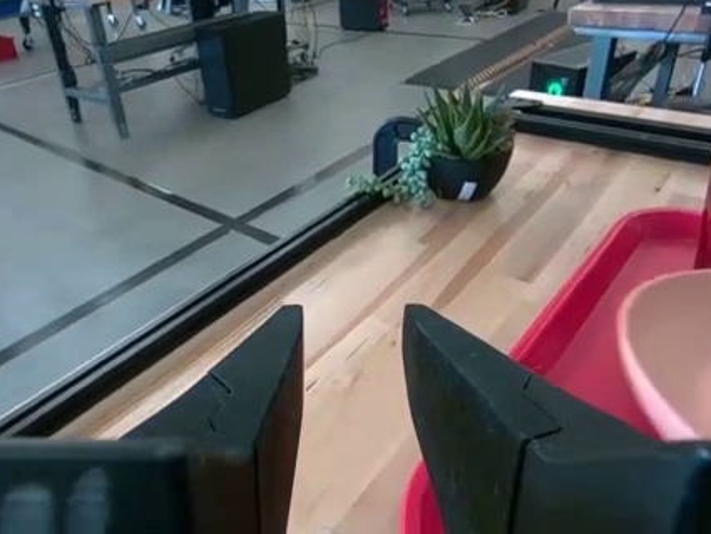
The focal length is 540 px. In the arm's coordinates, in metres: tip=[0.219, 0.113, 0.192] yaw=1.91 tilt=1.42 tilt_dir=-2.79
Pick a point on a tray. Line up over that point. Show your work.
Tray: pixel (567, 344)
Spot straight below the gripper: below the picture
Gap right in the picture ≈ 0.164 m
Gap up in the picture ≈ 0.226 m
Picture right, in the arm's axes = (cos(yaw), sin(yaw)) = (cos(1.91), sin(1.91)) = (-0.333, 0.943)
Picture up, in the arm's axes = (-sin(yaw), cos(yaw)) = (-0.943, -0.333)
Move = gap right × picture right + gap up × picture up = 0.164 × (-0.333, 0.943) + 0.226 × (-0.943, -0.333) = (-0.268, 0.079) m
Goal = tip + move = (0.219, 0.113) + (-0.268, 0.079) = (-0.049, 0.192) m
Length of the move = √((-0.268)² + 0.079²) = 0.279 m
Lined up already (within 0.02 m)? 0.279 ≥ 0.02, so no
